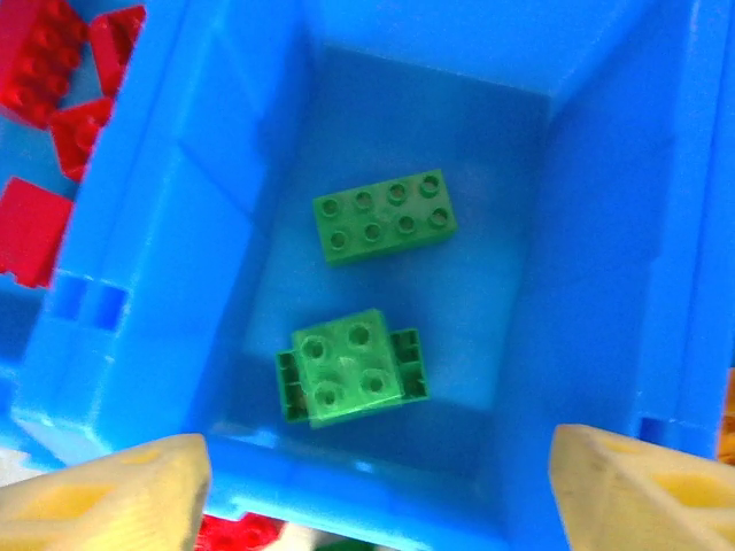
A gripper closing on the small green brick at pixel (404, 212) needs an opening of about 3.2 centimeters.
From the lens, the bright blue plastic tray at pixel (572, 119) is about 20.6 centimeters away.
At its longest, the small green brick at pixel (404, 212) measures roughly 6.3 centimeters.
